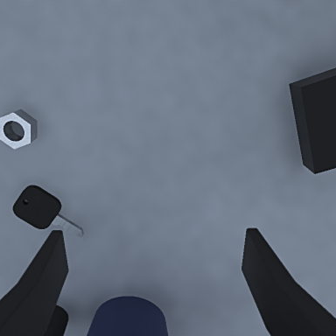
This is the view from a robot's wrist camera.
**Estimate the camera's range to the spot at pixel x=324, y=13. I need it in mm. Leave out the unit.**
153

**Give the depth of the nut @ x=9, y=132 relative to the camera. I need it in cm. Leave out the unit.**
16.6

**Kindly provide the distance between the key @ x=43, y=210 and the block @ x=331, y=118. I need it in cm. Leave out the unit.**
18.1

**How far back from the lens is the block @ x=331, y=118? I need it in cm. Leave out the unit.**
16.0

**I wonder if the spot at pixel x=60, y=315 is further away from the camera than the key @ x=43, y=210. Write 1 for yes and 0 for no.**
1

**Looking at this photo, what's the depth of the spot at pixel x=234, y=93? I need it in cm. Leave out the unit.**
16.7

